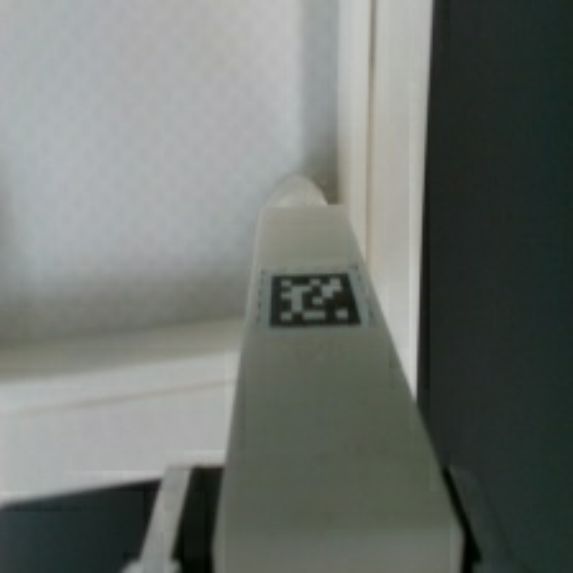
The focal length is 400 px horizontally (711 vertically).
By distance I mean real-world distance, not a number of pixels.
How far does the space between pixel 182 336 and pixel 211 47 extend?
0.071 metres

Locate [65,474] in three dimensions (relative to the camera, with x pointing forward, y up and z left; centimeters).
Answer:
(16.3, -4.4, 9.1)

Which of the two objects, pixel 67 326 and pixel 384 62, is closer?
pixel 384 62

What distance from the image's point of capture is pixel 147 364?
0.526 ft

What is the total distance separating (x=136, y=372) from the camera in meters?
0.160

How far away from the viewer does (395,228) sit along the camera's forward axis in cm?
16.3

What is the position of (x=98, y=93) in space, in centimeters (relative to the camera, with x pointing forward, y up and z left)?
(17.1, 4.5, 8.1)

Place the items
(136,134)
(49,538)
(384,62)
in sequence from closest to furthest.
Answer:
1. (384,62)
2. (136,134)
3. (49,538)

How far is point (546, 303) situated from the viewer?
20.6cm

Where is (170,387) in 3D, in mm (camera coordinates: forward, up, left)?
(162, -24, 48)

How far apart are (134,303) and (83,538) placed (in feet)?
0.244

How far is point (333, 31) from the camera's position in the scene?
17.6 centimetres

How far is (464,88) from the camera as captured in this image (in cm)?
18.5

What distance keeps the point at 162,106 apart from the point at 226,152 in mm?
29

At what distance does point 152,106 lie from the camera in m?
0.174

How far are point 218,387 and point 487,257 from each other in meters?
0.134

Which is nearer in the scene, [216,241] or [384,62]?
[384,62]

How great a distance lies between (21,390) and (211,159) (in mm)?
90

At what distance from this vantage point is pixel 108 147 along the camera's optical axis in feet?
0.572

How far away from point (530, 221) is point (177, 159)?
16.9 cm

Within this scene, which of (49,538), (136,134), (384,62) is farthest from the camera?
(49,538)

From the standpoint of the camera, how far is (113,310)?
184 millimetres
